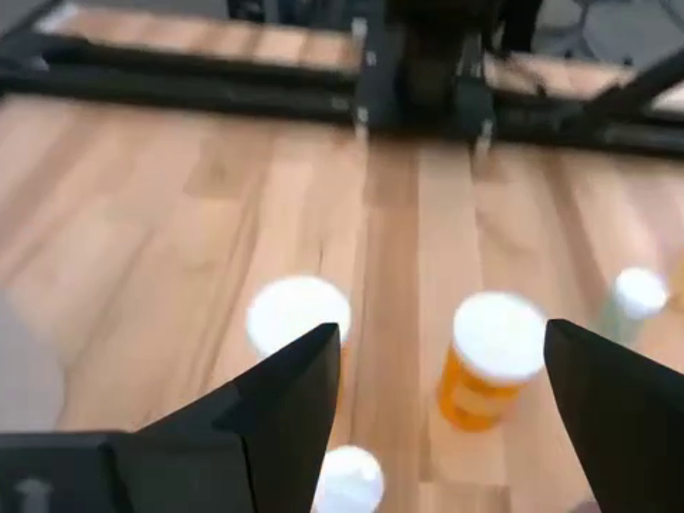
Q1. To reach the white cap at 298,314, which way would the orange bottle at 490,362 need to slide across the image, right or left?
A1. left

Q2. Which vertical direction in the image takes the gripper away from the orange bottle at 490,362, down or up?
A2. up

